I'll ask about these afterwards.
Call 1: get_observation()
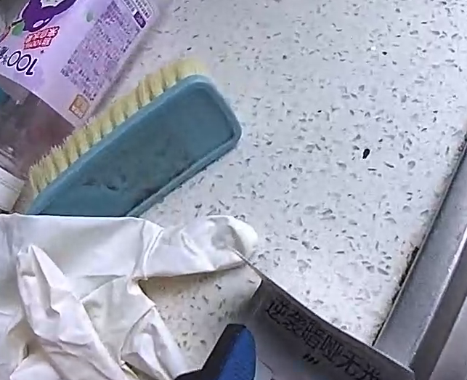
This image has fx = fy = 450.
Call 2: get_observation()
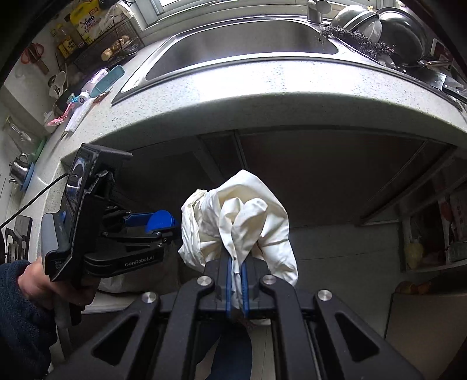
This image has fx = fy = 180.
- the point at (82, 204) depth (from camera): 9.5 centimeters
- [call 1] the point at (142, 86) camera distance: 16.3 centimeters
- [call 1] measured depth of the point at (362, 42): 17.5 centimeters
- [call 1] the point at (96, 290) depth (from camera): 15.6 centimeters
